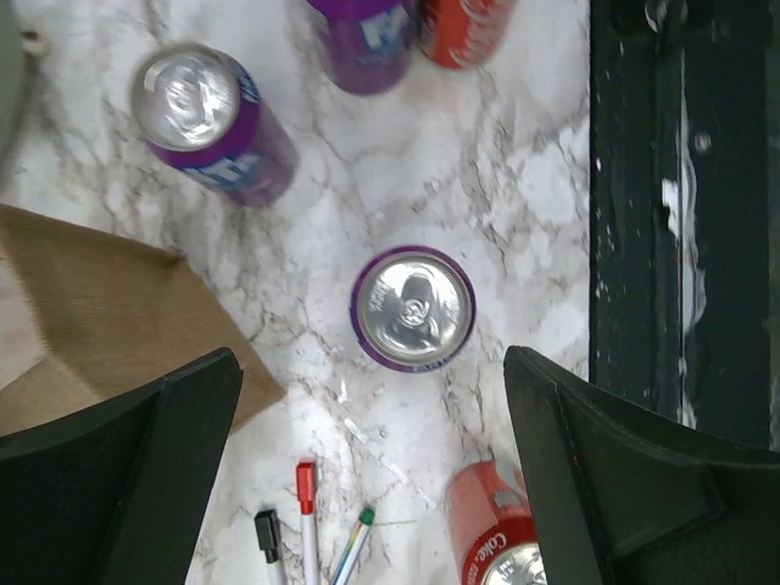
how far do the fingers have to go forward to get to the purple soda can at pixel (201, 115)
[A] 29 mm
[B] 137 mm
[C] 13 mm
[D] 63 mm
B
